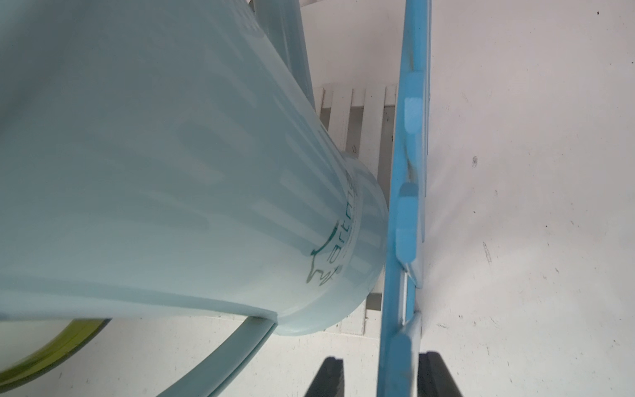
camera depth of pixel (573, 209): 203mm.
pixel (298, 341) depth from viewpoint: 238mm.
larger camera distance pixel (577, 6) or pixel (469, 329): Pixel (577, 6).
